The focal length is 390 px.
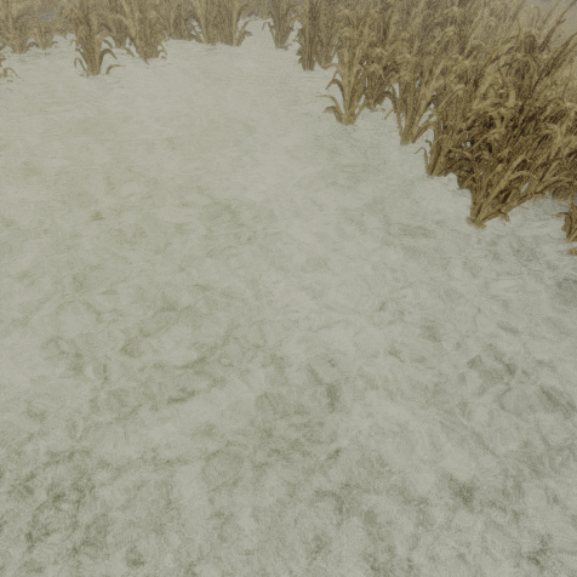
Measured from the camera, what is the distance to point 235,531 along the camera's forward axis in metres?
2.89

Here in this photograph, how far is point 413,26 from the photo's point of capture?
275 inches

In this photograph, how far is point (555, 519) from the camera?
3.11 metres

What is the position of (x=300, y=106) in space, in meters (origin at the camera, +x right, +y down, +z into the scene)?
(0.21, -3.59, 7.36)

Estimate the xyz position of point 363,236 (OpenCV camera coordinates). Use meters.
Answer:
(0.93, -0.68, 4.99)

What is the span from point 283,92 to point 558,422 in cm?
708

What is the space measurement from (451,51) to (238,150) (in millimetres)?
3861

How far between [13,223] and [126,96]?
4077 mm

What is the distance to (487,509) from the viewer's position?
3121 millimetres

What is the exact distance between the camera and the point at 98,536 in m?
2.76

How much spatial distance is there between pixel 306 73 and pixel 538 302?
250 inches

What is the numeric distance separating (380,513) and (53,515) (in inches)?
92.5

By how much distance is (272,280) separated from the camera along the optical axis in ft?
14.5

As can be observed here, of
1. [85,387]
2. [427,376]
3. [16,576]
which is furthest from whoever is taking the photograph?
[427,376]

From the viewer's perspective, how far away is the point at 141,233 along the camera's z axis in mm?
4780

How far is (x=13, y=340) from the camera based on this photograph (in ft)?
11.8

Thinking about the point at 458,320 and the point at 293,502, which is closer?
the point at 293,502

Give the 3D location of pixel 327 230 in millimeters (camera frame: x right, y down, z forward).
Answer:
(495, -764, 5022)

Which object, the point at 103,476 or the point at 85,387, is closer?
the point at 103,476

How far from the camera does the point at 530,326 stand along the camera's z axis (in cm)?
422

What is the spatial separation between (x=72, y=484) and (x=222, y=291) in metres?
2.17

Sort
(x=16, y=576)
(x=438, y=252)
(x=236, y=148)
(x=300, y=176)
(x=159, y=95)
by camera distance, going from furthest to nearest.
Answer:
1. (x=159, y=95)
2. (x=236, y=148)
3. (x=300, y=176)
4. (x=438, y=252)
5. (x=16, y=576)

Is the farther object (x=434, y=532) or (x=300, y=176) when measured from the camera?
(x=300, y=176)
